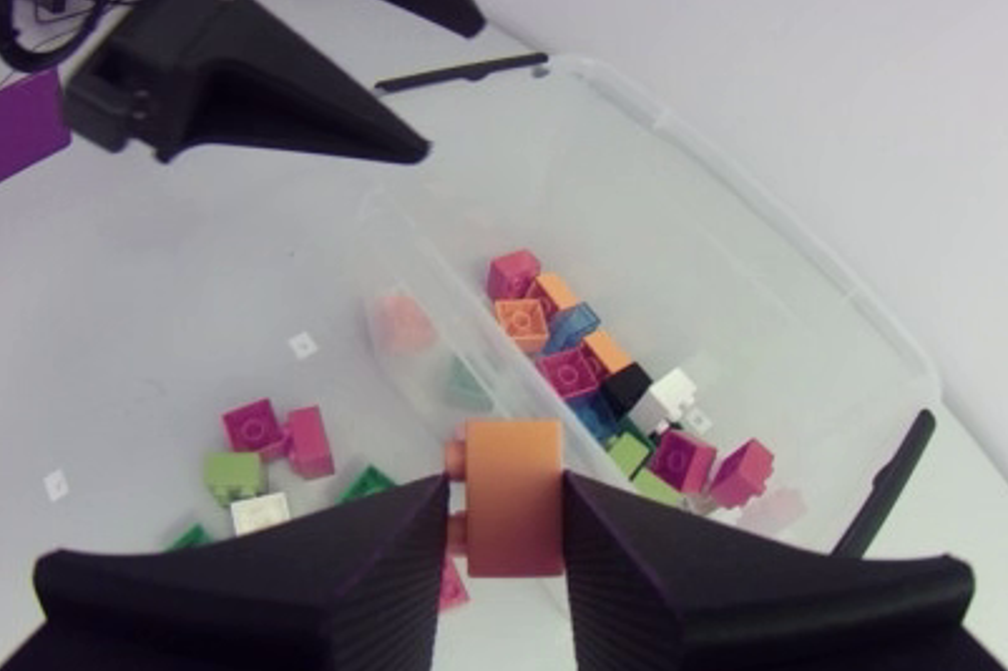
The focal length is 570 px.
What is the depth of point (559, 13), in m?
0.645
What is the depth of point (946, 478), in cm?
41.5
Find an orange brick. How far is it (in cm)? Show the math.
Location: (516, 493)
Opposite edges: (503, 417), (506, 576)
Span in the image = √((506 − 503)² + (576 − 417)²) = 159 px
Actual span ≈ 3.0 cm
Depth = focal length × actual span / span in the image = 570 × 3.0 / 159 = 10.8 cm
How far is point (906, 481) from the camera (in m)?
0.179
